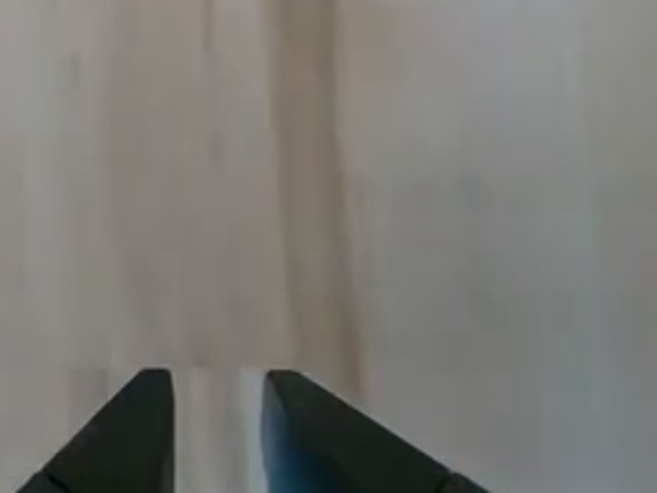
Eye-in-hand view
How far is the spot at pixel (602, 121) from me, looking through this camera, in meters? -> Close to 0.122 metres.
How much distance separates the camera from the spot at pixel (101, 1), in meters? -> Estimated at 0.132 metres.
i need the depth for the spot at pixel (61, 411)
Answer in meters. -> Looks like 0.134 metres.
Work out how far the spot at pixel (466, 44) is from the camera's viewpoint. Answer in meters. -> Close to 0.124 metres.
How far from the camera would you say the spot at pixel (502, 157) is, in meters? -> 0.123 metres from the camera.
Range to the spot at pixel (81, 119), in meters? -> It's about 0.133 metres away.
